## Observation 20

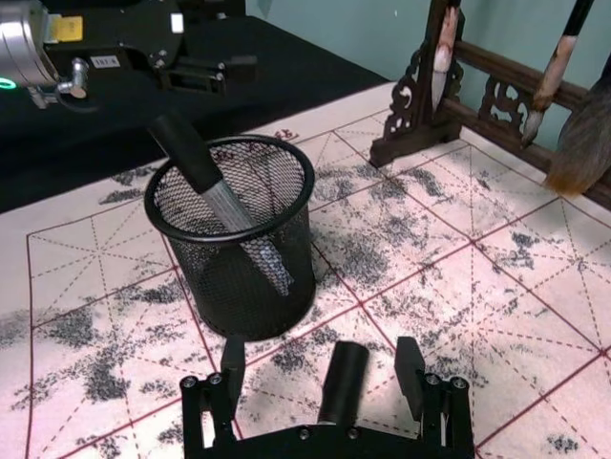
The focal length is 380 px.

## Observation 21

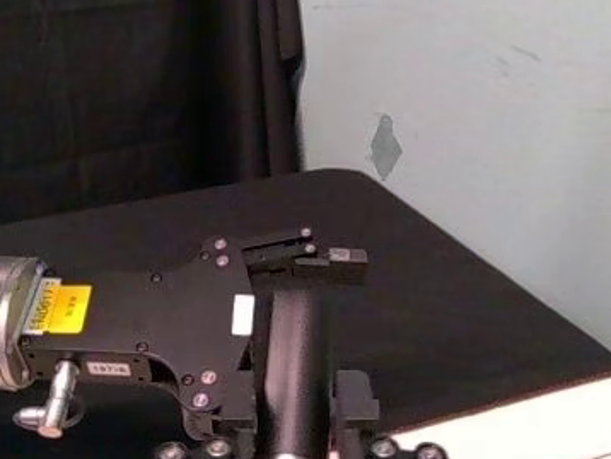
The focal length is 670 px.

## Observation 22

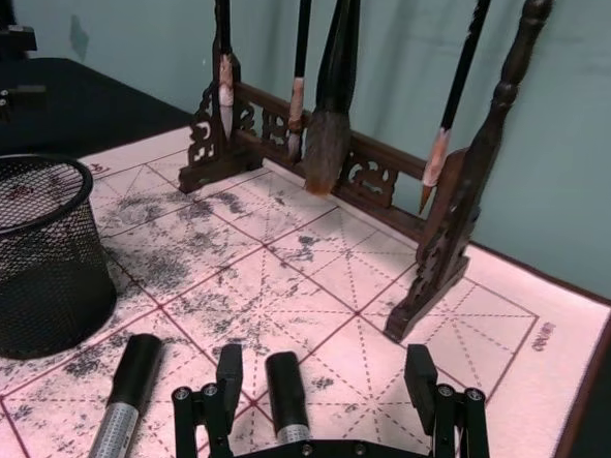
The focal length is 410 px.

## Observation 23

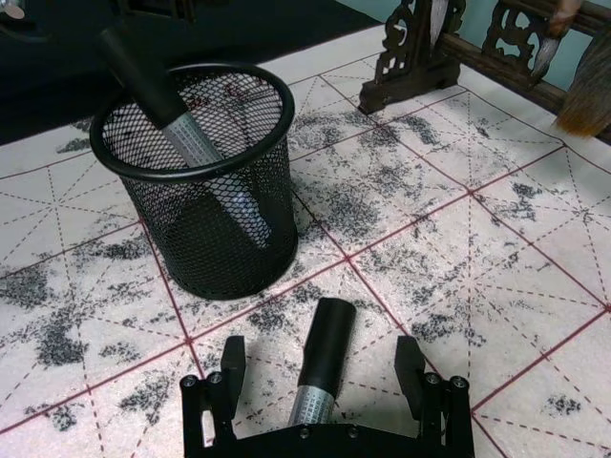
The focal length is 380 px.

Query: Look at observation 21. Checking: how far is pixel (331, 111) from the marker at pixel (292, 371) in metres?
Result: 0.723 meters.
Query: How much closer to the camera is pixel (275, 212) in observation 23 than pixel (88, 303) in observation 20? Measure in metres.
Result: 0.073 meters.
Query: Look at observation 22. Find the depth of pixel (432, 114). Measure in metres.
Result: 0.371 meters.
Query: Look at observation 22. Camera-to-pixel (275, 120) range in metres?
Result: 0.359 meters.
